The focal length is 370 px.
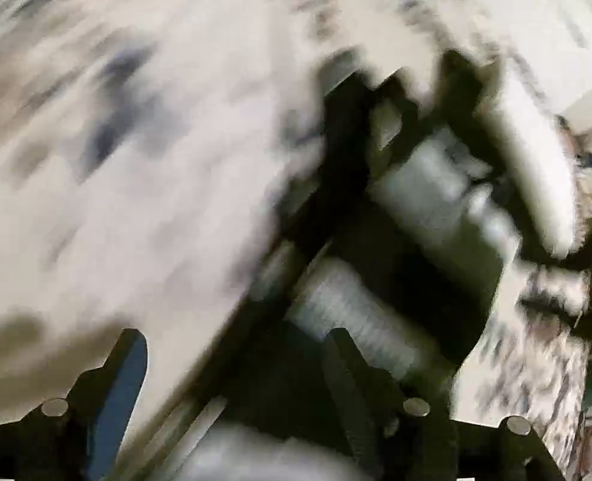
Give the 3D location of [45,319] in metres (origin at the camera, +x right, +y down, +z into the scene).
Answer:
(-0.122, 0.041, 0.148)

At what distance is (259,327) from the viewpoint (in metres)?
0.210

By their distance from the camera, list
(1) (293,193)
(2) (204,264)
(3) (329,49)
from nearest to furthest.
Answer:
(2) (204,264), (1) (293,193), (3) (329,49)

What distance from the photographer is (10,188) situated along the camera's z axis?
0.490 ft

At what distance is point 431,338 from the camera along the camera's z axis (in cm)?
25.9

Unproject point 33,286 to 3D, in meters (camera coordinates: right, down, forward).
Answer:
(-0.130, 0.024, 0.150)

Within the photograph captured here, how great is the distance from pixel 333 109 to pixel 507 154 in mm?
284

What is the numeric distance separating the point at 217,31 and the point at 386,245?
0.218m

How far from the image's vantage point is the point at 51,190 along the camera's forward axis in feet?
0.531

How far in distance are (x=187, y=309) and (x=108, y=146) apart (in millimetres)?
105

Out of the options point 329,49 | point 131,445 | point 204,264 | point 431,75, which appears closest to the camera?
point 131,445

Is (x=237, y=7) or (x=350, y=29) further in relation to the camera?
(x=350, y=29)

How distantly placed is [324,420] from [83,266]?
6.50 inches

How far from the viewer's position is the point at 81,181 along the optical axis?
0.565 feet

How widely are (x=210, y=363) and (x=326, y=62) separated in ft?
0.975

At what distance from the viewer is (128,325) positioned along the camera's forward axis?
0.171 meters

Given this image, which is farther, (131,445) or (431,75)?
(431,75)

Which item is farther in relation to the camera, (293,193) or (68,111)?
(293,193)

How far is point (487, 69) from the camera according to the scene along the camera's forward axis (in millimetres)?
497

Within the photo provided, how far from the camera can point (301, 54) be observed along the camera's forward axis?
320 millimetres

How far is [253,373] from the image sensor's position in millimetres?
194

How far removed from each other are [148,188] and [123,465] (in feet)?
0.509

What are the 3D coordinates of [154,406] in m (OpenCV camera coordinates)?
(-0.070, 0.087, 0.166)
